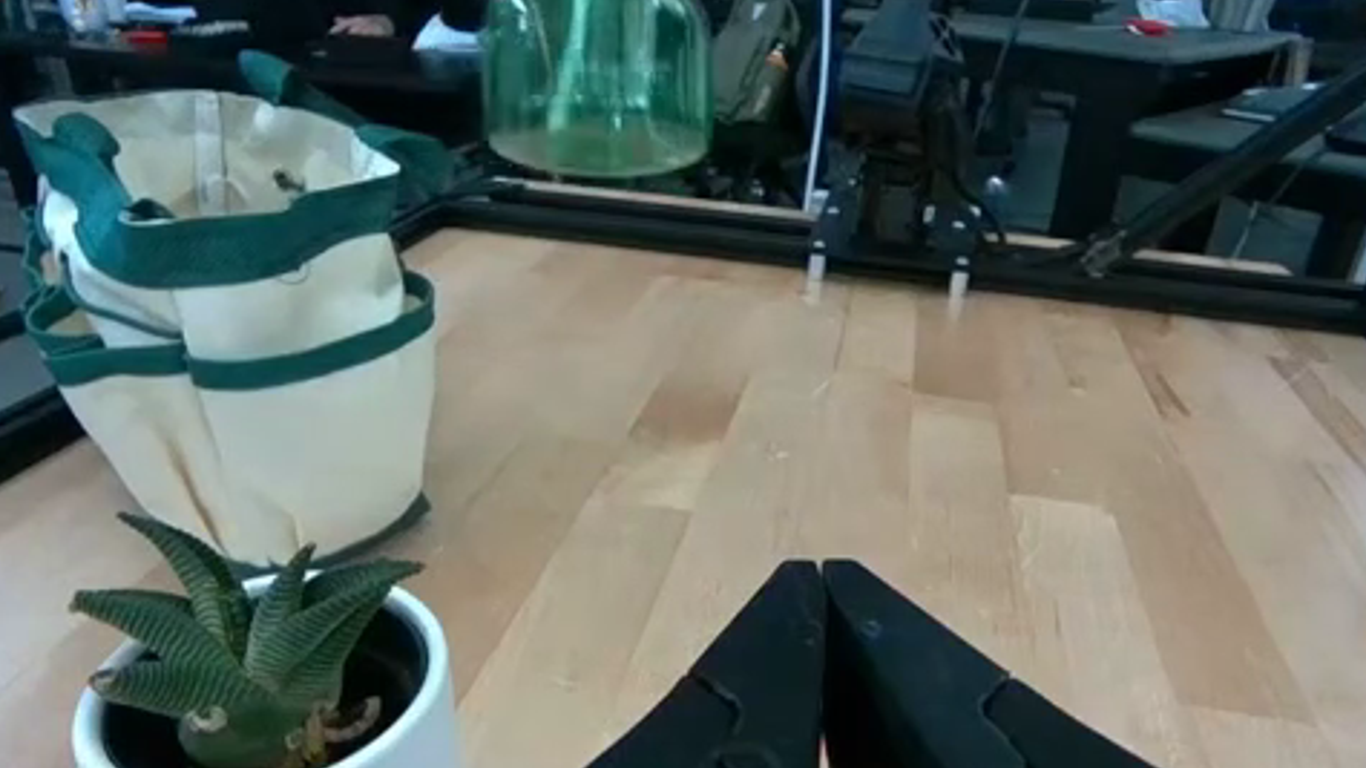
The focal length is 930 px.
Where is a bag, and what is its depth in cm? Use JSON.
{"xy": [222, 312], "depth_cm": 25.9}
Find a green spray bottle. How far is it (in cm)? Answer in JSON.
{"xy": [593, 35], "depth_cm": 31.3}
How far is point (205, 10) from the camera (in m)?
2.354
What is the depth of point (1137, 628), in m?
0.368
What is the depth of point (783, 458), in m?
0.468
